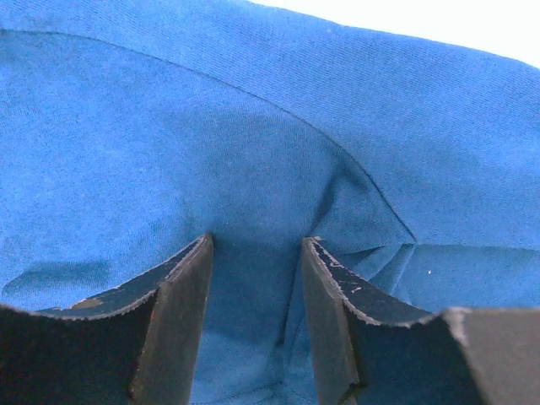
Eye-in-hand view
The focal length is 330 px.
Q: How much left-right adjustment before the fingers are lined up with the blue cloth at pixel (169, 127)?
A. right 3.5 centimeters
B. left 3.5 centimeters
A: B.
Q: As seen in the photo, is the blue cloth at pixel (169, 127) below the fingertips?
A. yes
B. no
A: B.
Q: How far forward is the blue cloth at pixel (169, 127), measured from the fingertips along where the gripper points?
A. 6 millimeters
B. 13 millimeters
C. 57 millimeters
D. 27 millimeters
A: D.
